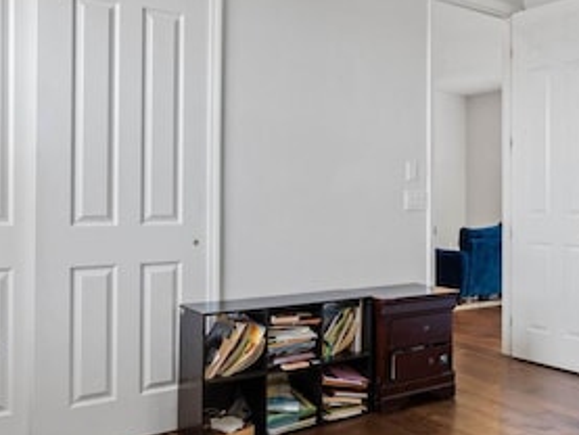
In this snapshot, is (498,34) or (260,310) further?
(498,34)

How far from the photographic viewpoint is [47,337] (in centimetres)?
291

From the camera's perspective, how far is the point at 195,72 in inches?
126

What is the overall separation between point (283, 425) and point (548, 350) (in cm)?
197

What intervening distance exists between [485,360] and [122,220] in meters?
2.58

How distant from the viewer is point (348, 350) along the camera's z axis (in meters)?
3.29

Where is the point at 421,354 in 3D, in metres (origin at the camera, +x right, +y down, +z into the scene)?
(0.70, 0.72, 3.40)

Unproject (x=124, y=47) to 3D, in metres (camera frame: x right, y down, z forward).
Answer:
(-0.70, -0.75, 3.05)

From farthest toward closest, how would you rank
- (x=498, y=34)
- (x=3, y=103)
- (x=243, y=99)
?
(x=498, y=34), (x=243, y=99), (x=3, y=103)

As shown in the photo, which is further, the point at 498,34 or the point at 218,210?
the point at 498,34

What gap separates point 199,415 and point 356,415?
80cm

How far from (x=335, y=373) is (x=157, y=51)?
5.70 ft

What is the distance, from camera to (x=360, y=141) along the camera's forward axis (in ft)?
12.3

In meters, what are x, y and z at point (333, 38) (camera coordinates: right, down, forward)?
(0.25, -0.98, 3.63)

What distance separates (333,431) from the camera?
3.06 meters

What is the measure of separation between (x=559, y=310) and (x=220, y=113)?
2419 mm

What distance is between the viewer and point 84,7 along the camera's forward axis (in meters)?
2.96

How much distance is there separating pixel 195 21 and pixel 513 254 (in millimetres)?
2527

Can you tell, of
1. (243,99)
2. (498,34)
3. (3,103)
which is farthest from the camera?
(498,34)

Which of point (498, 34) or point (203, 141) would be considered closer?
point (203, 141)

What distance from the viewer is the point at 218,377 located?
2917 millimetres

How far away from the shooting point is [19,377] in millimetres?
2881

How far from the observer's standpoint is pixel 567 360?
392cm
